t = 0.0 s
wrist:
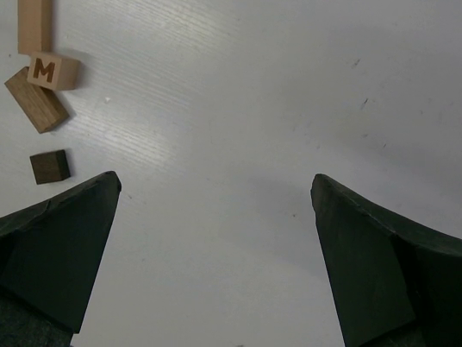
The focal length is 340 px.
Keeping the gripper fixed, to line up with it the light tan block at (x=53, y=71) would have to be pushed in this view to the right.
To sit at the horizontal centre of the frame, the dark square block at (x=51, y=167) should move right.
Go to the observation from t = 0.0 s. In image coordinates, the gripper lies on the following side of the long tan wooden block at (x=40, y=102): right.
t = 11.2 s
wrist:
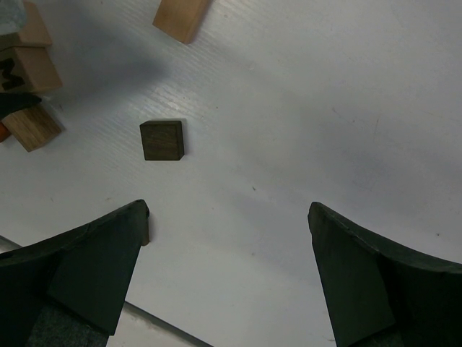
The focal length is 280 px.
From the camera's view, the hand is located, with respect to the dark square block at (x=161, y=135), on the right.
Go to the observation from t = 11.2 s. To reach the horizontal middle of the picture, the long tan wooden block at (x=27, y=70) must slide right.
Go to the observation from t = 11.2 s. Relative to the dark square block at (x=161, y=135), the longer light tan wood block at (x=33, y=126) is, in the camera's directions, 11 centimetres left, 1 centimetre up and 1 centimetre forward.
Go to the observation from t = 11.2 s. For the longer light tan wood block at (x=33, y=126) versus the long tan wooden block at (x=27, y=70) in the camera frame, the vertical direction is down.
